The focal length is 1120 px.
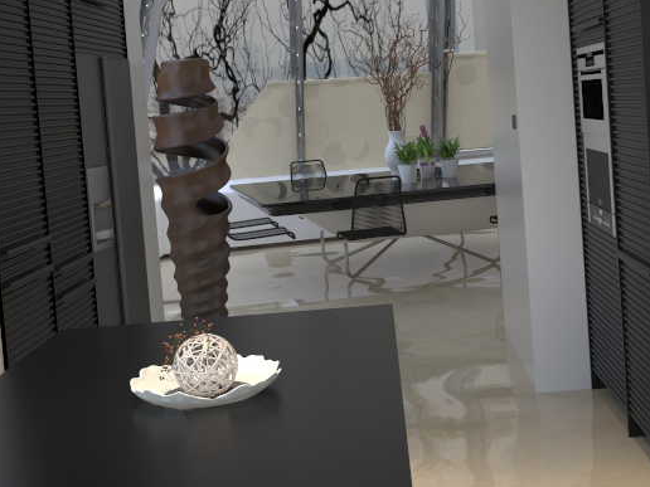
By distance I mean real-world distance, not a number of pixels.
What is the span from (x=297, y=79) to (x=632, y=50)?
8077mm

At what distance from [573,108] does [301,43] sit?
6.56 metres

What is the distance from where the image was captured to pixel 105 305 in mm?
5599

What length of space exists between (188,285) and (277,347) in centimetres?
446

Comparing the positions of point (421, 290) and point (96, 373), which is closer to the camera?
point (96, 373)

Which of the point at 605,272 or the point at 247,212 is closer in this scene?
the point at 605,272

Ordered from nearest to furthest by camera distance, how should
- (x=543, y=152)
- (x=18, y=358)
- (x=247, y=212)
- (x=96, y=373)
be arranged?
(x=96, y=373) < (x=18, y=358) < (x=543, y=152) < (x=247, y=212)

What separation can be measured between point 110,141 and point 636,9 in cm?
295

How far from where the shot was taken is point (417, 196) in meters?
8.70

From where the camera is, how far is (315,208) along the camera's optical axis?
8.56 m

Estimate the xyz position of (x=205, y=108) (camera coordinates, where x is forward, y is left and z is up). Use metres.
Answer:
(7.22, 0.76, 0.87)

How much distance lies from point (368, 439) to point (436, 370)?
401cm

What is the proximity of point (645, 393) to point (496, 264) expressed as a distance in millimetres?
5195

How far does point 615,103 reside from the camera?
4403 mm

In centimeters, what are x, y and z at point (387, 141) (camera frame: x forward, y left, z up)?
(1238, -69, 114)

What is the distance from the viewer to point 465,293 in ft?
27.1

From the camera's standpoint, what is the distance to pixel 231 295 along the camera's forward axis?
29.9 ft

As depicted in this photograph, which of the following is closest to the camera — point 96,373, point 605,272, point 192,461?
point 192,461

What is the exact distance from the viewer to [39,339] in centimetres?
466

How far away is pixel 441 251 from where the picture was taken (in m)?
10.6

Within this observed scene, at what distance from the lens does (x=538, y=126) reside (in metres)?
5.29

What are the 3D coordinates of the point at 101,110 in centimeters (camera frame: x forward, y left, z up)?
(571, 112, 68)

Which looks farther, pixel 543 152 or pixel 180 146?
pixel 180 146
